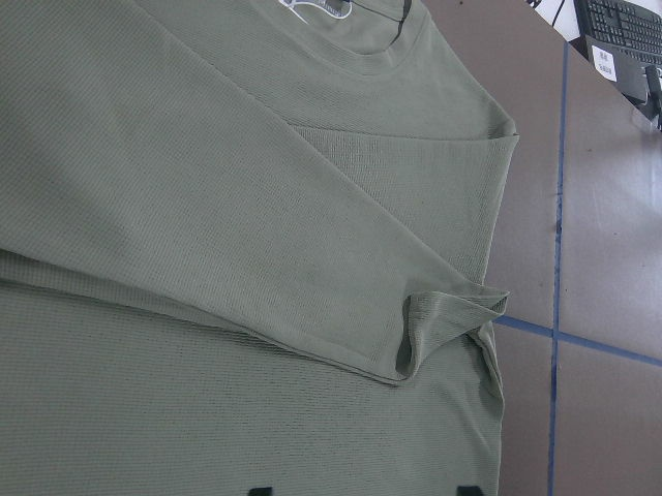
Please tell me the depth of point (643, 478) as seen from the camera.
about 66.4 cm
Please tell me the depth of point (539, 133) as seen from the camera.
about 58.6 cm
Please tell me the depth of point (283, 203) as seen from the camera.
about 34.7 cm
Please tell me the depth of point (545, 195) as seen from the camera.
about 57.9 cm
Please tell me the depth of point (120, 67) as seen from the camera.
about 28.8 cm
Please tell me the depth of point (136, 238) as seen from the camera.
about 27.8 cm
